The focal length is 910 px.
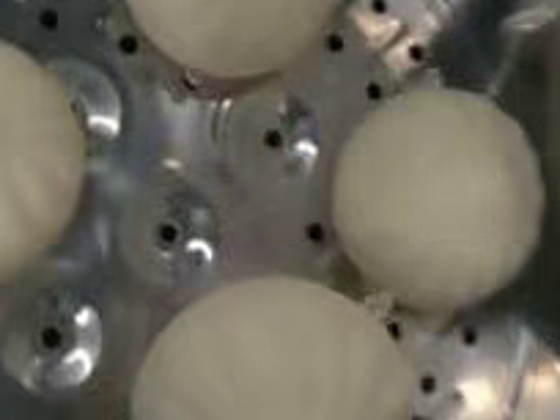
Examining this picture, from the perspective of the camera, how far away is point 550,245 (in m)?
0.312

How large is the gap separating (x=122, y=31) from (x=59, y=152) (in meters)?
0.068

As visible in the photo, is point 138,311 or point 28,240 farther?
point 138,311

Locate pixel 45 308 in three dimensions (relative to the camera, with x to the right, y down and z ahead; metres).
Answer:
(-0.075, 0.031, 0.283)

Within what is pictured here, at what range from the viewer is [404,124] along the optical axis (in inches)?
11.58

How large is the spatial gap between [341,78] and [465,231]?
79 mm

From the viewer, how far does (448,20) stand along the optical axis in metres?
0.336

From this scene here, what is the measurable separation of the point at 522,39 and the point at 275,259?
11.3cm

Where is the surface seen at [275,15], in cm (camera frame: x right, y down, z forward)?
(-0.2, -6.1, 28.8)

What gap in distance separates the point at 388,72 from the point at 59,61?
4.65 inches

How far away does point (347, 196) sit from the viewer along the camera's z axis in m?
0.298

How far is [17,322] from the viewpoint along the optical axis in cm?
27.9

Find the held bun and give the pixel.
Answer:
(275, 404)

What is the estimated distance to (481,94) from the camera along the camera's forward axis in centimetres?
33.2

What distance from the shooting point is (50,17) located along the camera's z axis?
0.304m

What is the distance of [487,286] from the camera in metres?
0.293
